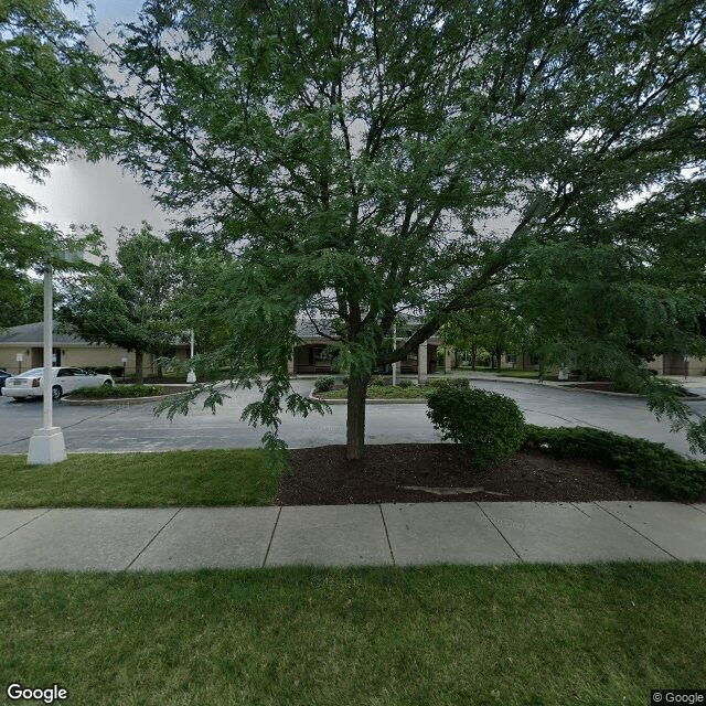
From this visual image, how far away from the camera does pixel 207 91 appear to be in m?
3.21

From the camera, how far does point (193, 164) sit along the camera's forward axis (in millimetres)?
3551

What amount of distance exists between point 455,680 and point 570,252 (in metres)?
2.99

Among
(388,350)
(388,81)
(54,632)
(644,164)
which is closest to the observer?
(54,632)

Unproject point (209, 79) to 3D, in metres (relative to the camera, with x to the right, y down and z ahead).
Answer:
(-1.28, -2.44, 3.22)

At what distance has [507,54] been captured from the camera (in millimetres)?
3922

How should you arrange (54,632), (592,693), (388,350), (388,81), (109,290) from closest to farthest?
1. (592,693)
2. (54,632)
3. (388,81)
4. (388,350)
5. (109,290)

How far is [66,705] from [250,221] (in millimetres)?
4422

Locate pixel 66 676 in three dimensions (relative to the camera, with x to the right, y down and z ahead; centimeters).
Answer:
(-179, 203, 226)

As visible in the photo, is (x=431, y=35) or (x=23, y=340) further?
(x=23, y=340)

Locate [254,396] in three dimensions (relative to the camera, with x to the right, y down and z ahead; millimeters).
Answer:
(-4757, 2099, 17406)

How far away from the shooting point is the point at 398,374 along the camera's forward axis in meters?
28.4

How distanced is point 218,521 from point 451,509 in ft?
9.53

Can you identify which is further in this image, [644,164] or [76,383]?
[76,383]

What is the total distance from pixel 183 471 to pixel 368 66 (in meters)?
6.37

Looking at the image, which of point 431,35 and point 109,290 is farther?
point 109,290

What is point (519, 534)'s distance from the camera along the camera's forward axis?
13.2ft

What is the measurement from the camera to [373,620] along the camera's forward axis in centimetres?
272

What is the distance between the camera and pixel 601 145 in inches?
163

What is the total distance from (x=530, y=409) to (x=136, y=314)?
19.4 meters

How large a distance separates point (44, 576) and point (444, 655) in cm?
349

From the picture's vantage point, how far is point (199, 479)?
5594 millimetres

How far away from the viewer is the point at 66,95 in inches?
133
